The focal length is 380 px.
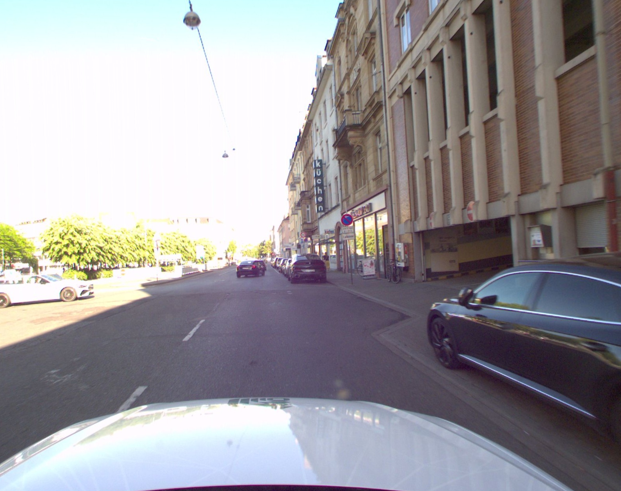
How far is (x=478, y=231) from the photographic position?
17730mm

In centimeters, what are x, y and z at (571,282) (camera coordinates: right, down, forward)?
(205, 30, 341)

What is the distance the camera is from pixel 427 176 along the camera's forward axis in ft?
51.3

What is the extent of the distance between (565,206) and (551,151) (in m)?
1.21

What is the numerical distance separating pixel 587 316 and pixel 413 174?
563 inches

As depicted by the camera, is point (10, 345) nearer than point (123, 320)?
Yes

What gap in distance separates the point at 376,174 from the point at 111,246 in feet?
126

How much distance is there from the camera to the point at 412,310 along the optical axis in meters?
10.4

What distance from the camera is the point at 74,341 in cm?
718

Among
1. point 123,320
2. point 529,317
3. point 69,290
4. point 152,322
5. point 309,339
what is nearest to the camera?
point 529,317

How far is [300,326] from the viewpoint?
27.4 ft

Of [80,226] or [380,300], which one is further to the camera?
[80,226]

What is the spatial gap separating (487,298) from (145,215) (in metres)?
60.7

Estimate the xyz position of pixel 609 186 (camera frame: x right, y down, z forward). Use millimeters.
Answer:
(5150, -1014, 7612)

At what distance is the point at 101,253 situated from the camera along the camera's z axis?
3980 cm

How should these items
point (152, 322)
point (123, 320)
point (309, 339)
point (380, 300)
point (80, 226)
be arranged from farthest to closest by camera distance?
point (80, 226) > point (380, 300) > point (123, 320) > point (152, 322) > point (309, 339)

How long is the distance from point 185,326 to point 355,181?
19.1 metres

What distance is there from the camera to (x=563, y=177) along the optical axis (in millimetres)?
9105

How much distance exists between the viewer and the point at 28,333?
28.5 feet

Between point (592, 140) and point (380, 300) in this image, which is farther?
point (380, 300)

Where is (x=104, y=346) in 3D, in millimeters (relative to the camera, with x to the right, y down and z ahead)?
(-3875, 1869, 6567)

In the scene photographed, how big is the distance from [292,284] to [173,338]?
47.2ft

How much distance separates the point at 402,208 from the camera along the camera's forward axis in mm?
17806
